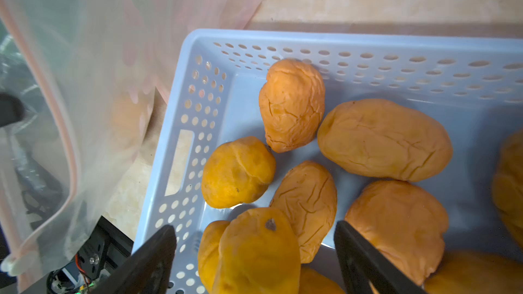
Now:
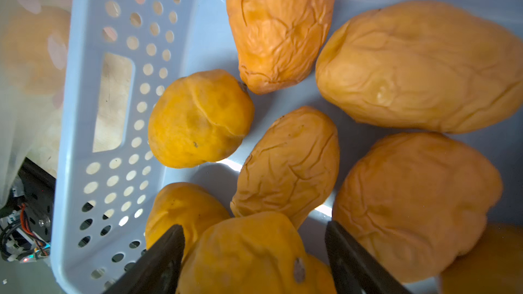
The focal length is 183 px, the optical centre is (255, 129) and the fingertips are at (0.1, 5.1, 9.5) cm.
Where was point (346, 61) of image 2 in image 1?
[335, 136]
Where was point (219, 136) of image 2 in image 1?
[254, 184]
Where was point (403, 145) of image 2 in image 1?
[379, 189]
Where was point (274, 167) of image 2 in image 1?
[290, 205]
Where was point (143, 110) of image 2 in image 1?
[195, 164]
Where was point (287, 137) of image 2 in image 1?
[296, 184]
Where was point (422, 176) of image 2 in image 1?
[392, 211]
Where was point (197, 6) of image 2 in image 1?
[232, 90]
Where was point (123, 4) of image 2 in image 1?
[193, 100]
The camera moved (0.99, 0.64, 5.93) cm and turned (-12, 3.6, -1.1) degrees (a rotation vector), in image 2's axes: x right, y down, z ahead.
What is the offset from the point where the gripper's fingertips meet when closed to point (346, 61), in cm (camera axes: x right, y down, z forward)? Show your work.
Match in image 1: (335, 136)
Lens distortion: small, but non-square pixels can throw off triangulation
Depth ≈ 9.5 cm
Right of the camera ≈ 4.7 cm
Down from the camera ≈ -3.3 cm
From the fingertips = (right, down, depth) - fingertips = (4.7, -3.3, 9.5) - (0.1, 5.1, 9.5) = (4.6, -8.4, 0.0) cm
Between the fingers? no
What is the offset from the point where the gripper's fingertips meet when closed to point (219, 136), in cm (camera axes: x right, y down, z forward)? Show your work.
Match in image 1: (254, 184)
Lens distortion: small
With the camera's turn undone = (254, 184) rotated by (12, -3.6, 1.1) degrees = (242, 144)
Shift in x = 242 - 219 = 23 px
Pixels from centre = 242 - 255 = -13 px
Depth = (focal length * move right - pixels from centre * move ahead) / shift = (183 * 0.99 - (-13) * 5.93) / 23 = (181.17 - (-77.09)) / 23 = 258.26 / 23 = 11.2 cm
Right of the camera = (x - centre x) * depth / focal length = (219 - 255) * 11.2 / 183 = -2.2 cm
Down from the camera = (y - centre y) * depth / focal length = (136 - 129) * 11.2 / 183 = 0.4 cm
From the fingertips = (right, down, depth) - fingertips = (-2.2, 0.4, 11.2) - (0.1, 5.1, 9.5) = (-2.3, -4.7, 1.7) cm
Between the fingers? no
